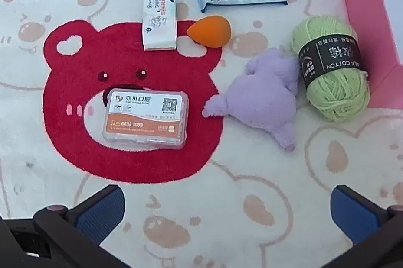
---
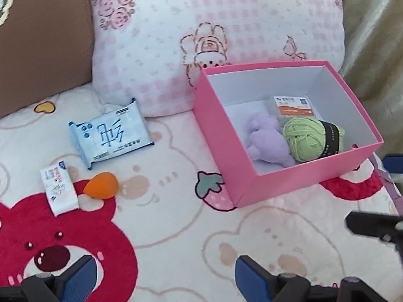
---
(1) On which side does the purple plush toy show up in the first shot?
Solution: right
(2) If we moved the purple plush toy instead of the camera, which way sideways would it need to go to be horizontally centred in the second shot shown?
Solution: left
